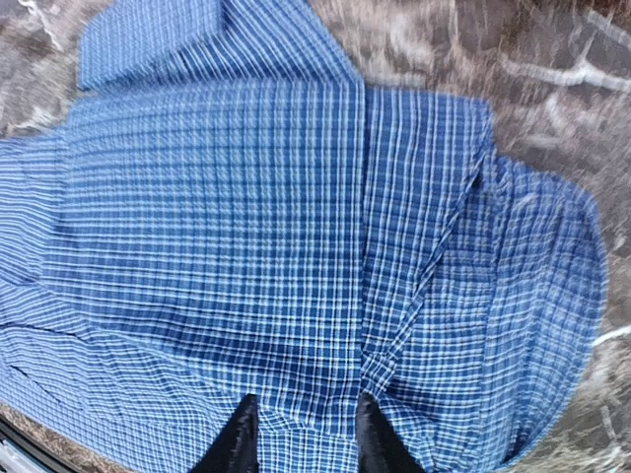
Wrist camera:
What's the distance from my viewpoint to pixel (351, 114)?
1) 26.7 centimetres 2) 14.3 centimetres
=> 2) 14.3 centimetres
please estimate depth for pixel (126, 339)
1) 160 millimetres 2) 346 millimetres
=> 1) 160 millimetres
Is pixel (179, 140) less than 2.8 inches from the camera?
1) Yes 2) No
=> 2) No
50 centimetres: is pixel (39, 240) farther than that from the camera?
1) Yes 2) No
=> 2) No
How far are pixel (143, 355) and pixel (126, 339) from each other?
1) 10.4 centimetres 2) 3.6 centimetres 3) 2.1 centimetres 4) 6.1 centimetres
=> 2) 3.6 centimetres
